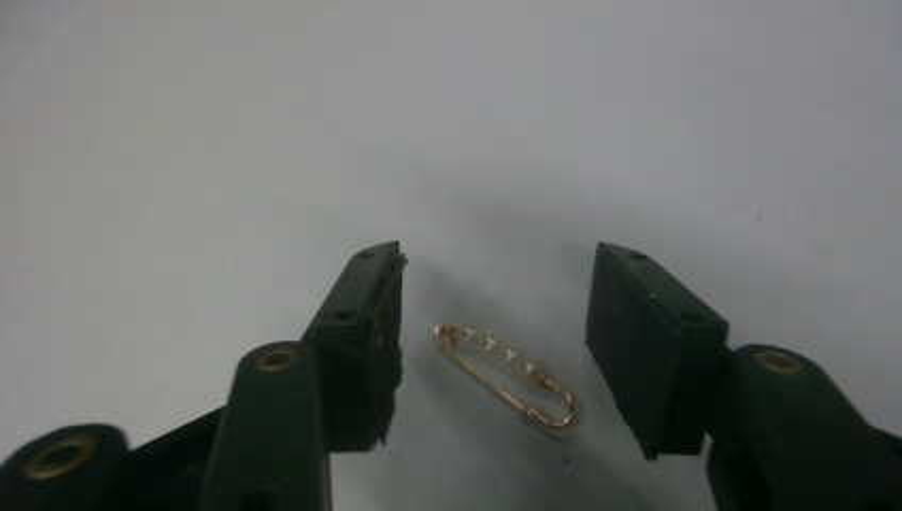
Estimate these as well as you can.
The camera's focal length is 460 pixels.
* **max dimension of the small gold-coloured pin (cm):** 3.8
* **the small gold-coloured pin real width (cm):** 1.1
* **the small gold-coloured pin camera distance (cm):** 11.9
